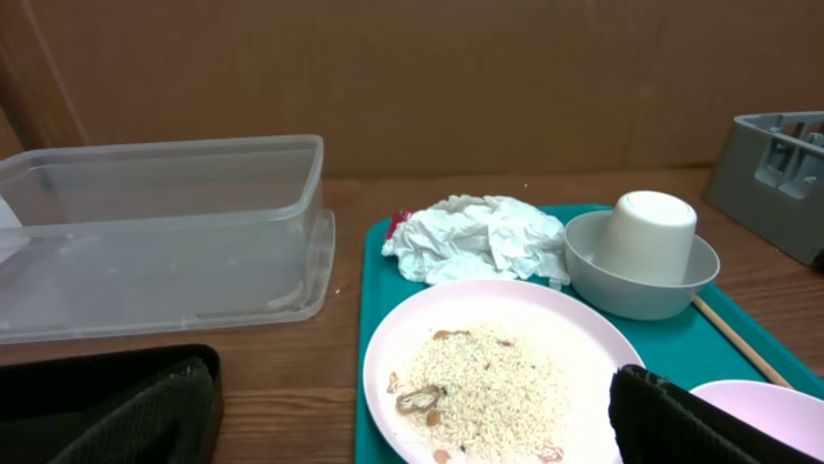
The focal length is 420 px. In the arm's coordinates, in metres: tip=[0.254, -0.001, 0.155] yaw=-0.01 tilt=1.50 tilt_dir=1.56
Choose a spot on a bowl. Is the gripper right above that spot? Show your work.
Bowl: pixel (640, 299)
Spot straight below the gripper: below the image
Error right in the image ~ 0.171 m
Error up in the image ~ 0.182 m
Image right, in the arm's axes = (cos(yaw), sin(yaw)) = (cos(-0.01), sin(-0.01)) = (1.000, -0.010)
Image up, in the arm's axes = (-sin(yaw), cos(yaw)) = (0.010, 1.000)
Move = error right * image right + error up * image up = 0.171 * (1.000, -0.010) + 0.182 * (0.010, 1.000) = (0.173, 0.180) m
New position = tip + move = (0.254, -0.001) + (0.173, 0.180) = (0.427, 0.179) m
Distance to move = sqrt(0.173**2 + 0.180**2) = 0.250 m
Lined up (within 0.02 m)? 0.250 >= 0.02, so no
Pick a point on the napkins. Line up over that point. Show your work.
Napkins: pixel (477, 239)
Spot straight below the gripper: below the image
Error right in the image ~ 0.059 m
Error up in the image ~ 0.273 m
Image right, in the arm's axes = (cos(yaw), sin(yaw)) = (cos(-0.01), sin(-0.01)) = (1.000, -0.010)
Image up, in the arm's axes = (-sin(yaw), cos(yaw)) = (0.010, 1.000)
Move = error right * image right + error up * image up = 0.059 * (1.000, -0.010) + 0.273 * (0.010, 1.000) = (0.062, 0.272) m
New position = tip + move = (0.254, -0.001) + (0.062, 0.272) = (0.316, 0.271) m
Distance to move = sqrt(0.062**2 + 0.272**2) = 0.279 m
Lined up before the move (within 0.02 m)? 0.279 >= 0.02, so no
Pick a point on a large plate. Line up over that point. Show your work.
Large plate: pixel (595, 355)
Spot straight below the gripper: below the image
Error right in the image ~ 0.128 m
Error up in the image ~ 0.146 m
Image right, in the arm's axes = (cos(yaw), sin(yaw)) = (cos(-0.01), sin(-0.01)) = (1.000, -0.010)
Image up, in the arm's axes = (-sin(yaw), cos(yaw)) = (0.010, 1.000)
Move = error right * image right + error up * image up = 0.128 * (1.000, -0.010) + 0.146 * (0.010, 1.000) = (0.129, 0.145) m
New position = tip + move = (0.254, -0.001) + (0.129, 0.145) = (0.383, 0.144) m
Distance to move = sqrt(0.129**2 + 0.145**2) = 0.194 m
Lined up before the move (within 0.02 m)? 0.194 >= 0.02, so no
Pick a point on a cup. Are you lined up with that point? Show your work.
Cup: pixel (650, 232)
Spot straight below the gripper: below the image
Error right in the image ~ 0.178 m
Error up in the image ~ 0.206 m
Image right, in the arm's axes = (cos(yaw), sin(yaw)) = (cos(-0.01), sin(-0.01)) = (1.000, -0.010)
Image up, in the arm's axes = (-sin(yaw), cos(yaw)) = (0.010, 1.000)
Move = error right * image right + error up * image up = 0.178 * (1.000, -0.010) + 0.206 * (0.010, 1.000) = (0.180, 0.204) m
New position = tip + move = (0.254, -0.001) + (0.180, 0.204) = (0.434, 0.203) m
Distance to move = sqrt(0.180**2 + 0.204**2) = 0.272 m
Lined up (within 0.02 m)? 0.272 >= 0.02, so no
